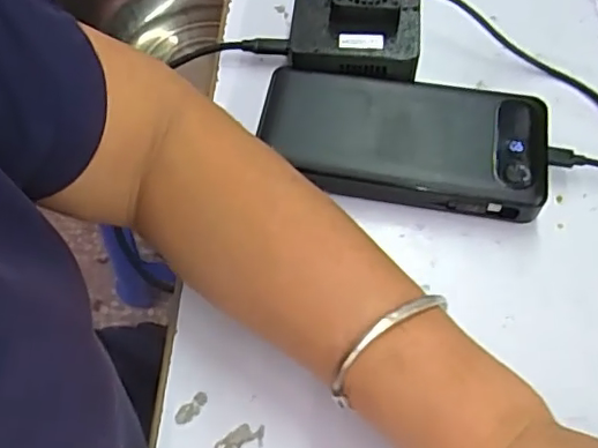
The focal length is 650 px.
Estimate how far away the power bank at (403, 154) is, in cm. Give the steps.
Endpoints: (259, 121), (547, 163)
Physical size ≈ 16.5 cm
Apparent size = √((547 - 259)² + (163 - 121)²) = 291 px
Distance from the camera = focal length · physical size / apparent size = 650 · 16.5 / 291 = 36.9 cm
